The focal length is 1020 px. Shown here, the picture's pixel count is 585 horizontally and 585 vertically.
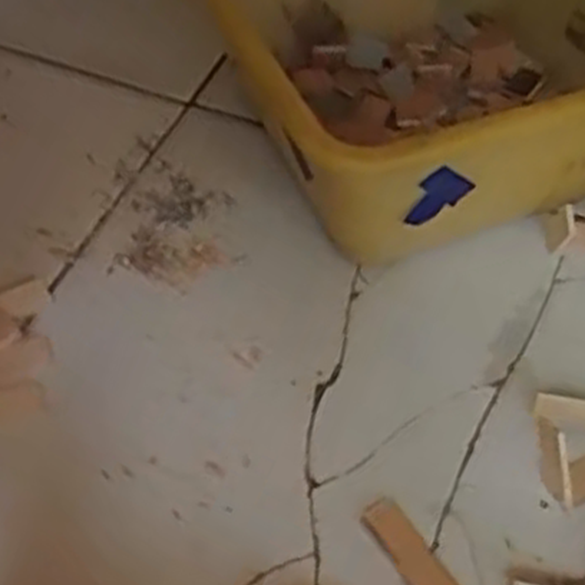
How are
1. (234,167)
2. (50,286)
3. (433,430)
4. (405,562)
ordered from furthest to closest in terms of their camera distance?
(234,167) → (50,286) → (433,430) → (405,562)

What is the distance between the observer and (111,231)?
2.018ft

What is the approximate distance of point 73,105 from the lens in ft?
2.29

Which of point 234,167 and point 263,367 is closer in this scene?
point 263,367

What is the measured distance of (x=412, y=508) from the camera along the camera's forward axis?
1.633 ft

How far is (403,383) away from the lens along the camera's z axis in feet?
1.79

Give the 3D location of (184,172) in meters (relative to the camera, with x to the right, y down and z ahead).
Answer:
(-0.066, -0.074, 0.642)

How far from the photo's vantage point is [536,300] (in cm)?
58.5

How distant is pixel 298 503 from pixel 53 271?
20.5cm

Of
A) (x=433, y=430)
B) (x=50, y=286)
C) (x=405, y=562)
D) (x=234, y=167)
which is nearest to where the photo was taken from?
(x=405, y=562)

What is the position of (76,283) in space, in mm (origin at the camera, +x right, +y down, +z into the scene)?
(-121, -5, 587)

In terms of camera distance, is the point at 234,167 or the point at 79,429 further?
the point at 234,167

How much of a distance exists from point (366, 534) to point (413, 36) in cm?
36.9

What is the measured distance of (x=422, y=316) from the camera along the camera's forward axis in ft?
1.89

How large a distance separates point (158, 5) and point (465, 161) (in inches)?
12.73

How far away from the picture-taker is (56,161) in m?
0.66

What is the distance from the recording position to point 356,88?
26.87 inches

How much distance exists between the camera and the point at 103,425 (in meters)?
0.53

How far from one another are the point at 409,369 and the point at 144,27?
0.34 metres

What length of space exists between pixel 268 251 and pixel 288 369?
0.275 feet

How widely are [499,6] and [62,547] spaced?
1.512ft

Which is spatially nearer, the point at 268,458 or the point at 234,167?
the point at 268,458

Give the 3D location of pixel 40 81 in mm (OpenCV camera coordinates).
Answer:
(-169, -143, 715)
